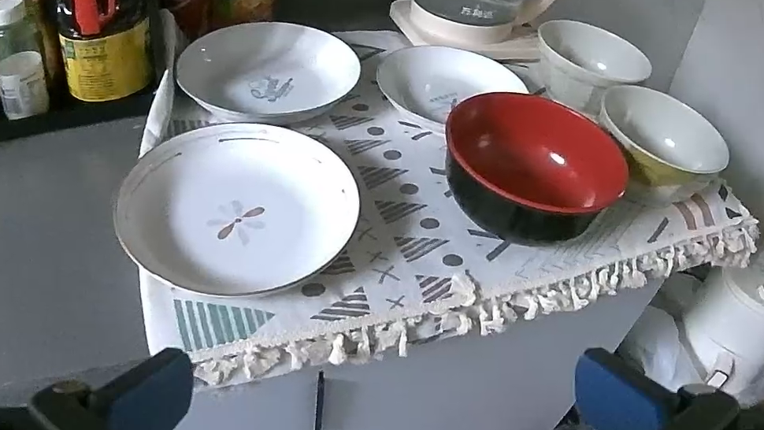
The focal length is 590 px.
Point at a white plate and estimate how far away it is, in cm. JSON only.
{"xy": [228, 208], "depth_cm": 51.4}
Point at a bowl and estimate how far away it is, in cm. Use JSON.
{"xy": [530, 168], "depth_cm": 57.9}
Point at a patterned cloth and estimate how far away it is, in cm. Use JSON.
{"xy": [416, 272], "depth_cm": 49.5}
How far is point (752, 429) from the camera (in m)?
0.079
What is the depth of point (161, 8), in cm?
68.2
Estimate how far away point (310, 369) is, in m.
0.526
